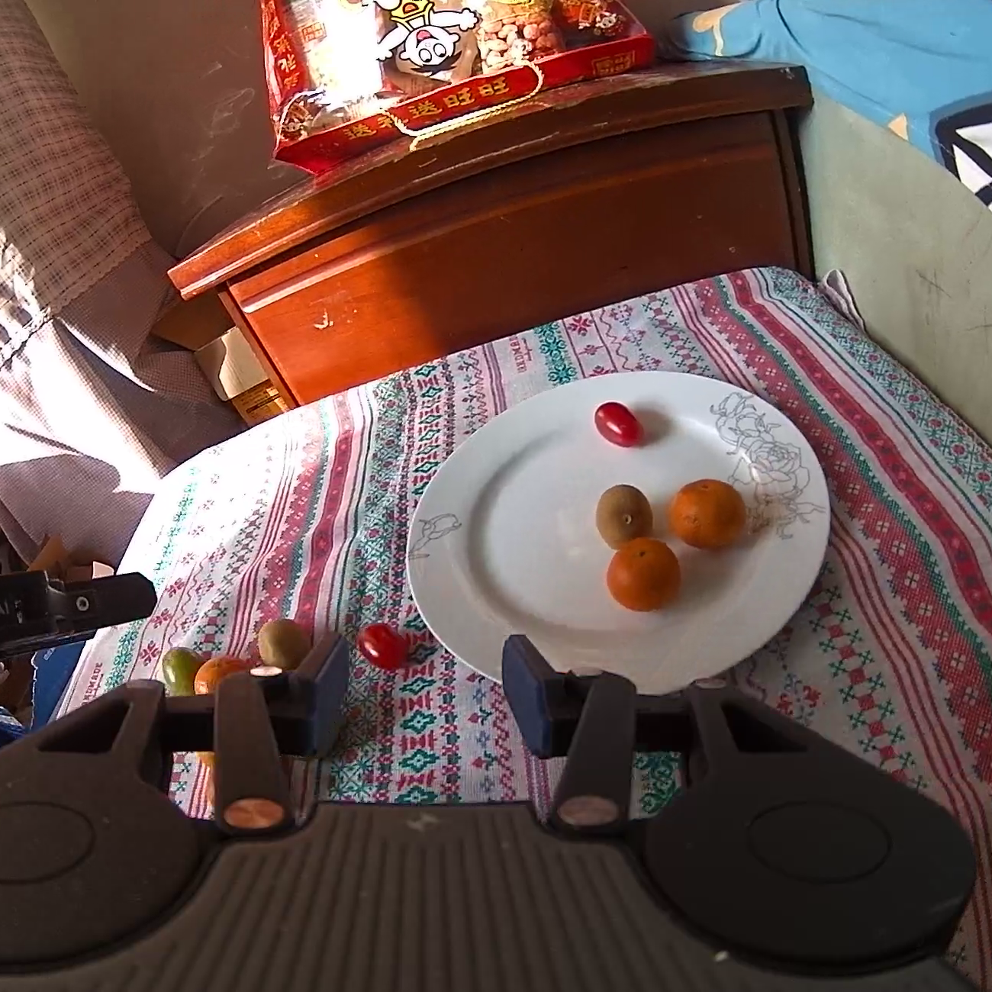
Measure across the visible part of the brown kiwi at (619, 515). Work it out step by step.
Physical span ≈ 2.5 cm
Opposite edges: (596, 526), (649, 502)
Span in the image = √((649 - 596)² + (526 - 502)²) = 58 px
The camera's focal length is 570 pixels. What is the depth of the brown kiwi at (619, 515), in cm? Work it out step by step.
Distance from the camera = focal length · physical span / span in the image = 570 · 2.5 / 58 = 24.6 cm
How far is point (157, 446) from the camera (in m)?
0.609
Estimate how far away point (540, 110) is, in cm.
28.2
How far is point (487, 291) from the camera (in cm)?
39.1
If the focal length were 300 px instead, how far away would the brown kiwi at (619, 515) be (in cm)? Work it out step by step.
Distance from the camera = focal length · physical span / span in the image = 300 · 2.5 / 58 = 12.9 cm
